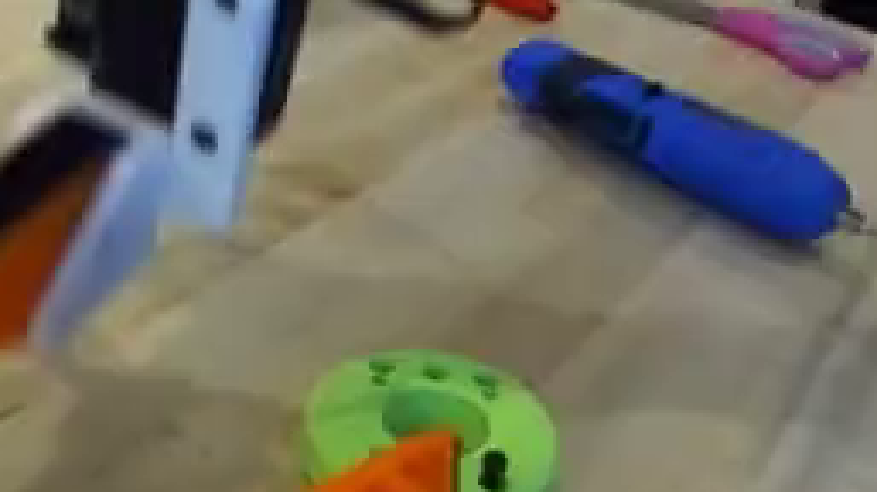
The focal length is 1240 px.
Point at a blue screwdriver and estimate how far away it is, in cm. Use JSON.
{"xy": [749, 172], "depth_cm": 61.0}
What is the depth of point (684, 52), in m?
0.820
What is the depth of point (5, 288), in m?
0.289
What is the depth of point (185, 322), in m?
0.484
